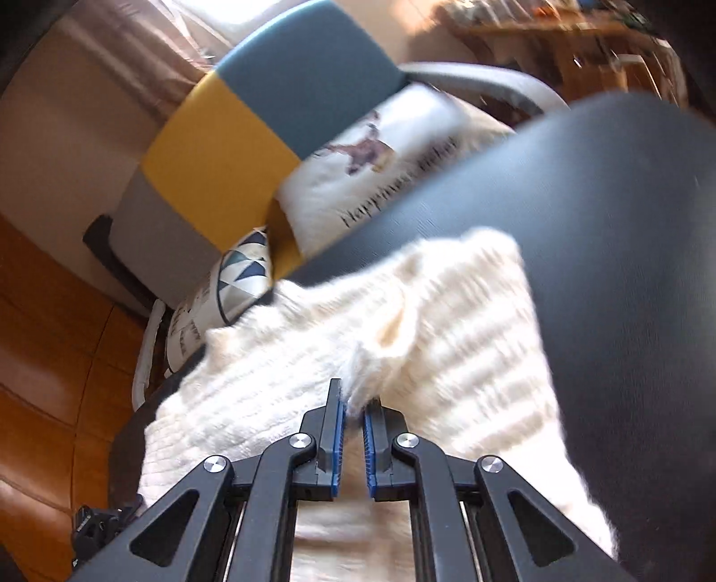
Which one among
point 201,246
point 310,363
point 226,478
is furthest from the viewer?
point 201,246

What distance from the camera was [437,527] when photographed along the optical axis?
45 mm

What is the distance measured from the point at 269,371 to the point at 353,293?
0.094 metres

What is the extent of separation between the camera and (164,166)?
23.49 inches

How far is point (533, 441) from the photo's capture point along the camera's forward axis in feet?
0.302

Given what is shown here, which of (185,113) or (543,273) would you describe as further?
(185,113)

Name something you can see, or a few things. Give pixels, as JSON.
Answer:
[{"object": "black leather seat", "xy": [627, 268]}]

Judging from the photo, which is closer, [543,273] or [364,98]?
[543,273]

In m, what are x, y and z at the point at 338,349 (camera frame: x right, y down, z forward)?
(-0.010, 0.026, 0.190)

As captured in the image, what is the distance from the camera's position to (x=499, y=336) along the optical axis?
12.4cm

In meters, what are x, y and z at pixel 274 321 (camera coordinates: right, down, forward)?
(-0.070, 0.008, 0.239)

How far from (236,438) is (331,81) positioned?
2.531 feet

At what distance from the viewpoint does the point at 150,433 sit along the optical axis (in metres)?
0.287

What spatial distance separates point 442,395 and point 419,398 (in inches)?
0.50

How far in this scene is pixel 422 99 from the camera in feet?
1.490

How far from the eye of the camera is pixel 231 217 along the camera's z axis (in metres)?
0.735

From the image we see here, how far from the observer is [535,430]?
0.308 feet

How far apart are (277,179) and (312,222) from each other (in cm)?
26.1
